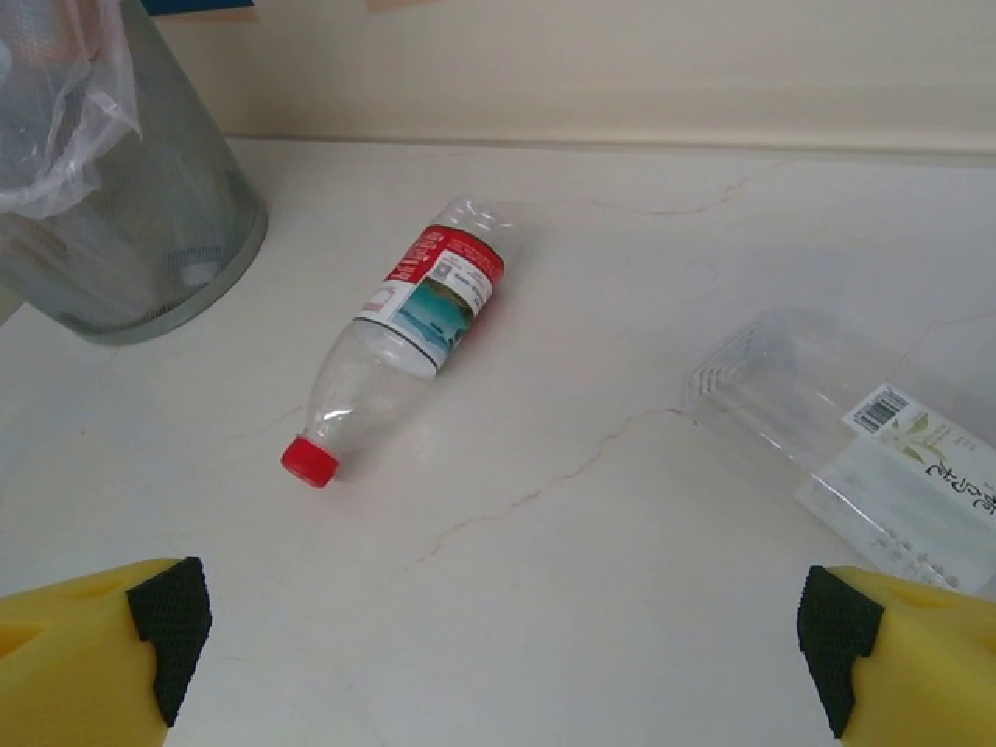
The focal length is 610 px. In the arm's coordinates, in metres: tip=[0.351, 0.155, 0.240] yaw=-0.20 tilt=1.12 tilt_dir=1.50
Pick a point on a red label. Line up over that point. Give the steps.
Red label: pixel (438, 240)
Where the gripper would land: (628, 744)
Offset right in the image ≈ -0.089 m
Offset up in the image ≈ 0.291 m
Image right, in the arm's axes = (cos(yaw), sin(yaw)) = (cos(-0.20), sin(-0.20)) = (0.980, -0.199)
Image up, in the arm's axes = (-sin(yaw), cos(yaw)) = (0.199, 0.980)
Move = offset right · image right + offset up · image up = -0.089 · (0.980, -0.199) + 0.291 · (0.199, 0.980) = (-0.029, 0.303) m
Goal = tip + move = (0.351, 0.155) + (-0.029, 0.303) = (0.322, 0.458) m
Distance to move = √((-0.029)² + 0.303²) = 0.304 m
Already lined up (within 0.02 m)? 0.304 ≥ 0.02, so no
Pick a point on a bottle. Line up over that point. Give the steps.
Bottle: pixel (402, 335)
Where the gripper would land: (628, 744)
Offset right in the image ≈ -0.109 m
Offset up in the image ≈ 0.218 m
Image right, in the arm's axes = (cos(yaw), sin(yaw)) = (cos(-0.20), sin(-0.20)) = (0.980, -0.199)
Image up, in the arm's axes = (-sin(yaw), cos(yaw)) = (0.199, 0.980)
Move = offset right · image right + offset up · image up = -0.109 · (0.980, -0.199) + 0.218 · (0.199, 0.980) = (-0.063, 0.235) m
Goal = tip + move = (0.351, 0.155) + (-0.063, 0.235) = (0.288, 0.390) m
Distance to move = √((-0.063)² + 0.235²) = 0.243 m
Already lined up (within 0.02 m)? 0.243 ≥ 0.02, so no
